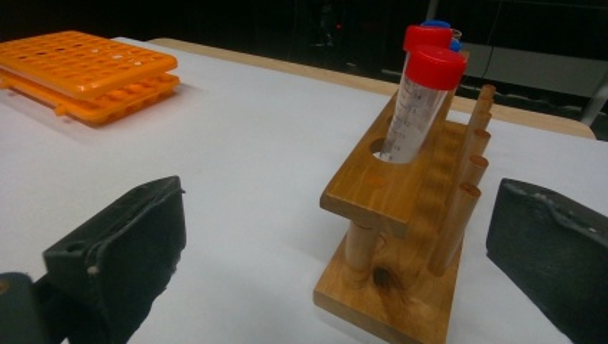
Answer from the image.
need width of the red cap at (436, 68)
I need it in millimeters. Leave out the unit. 19
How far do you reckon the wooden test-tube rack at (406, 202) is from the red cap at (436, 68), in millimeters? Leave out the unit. 51
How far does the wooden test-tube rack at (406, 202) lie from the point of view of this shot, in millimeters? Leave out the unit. 121
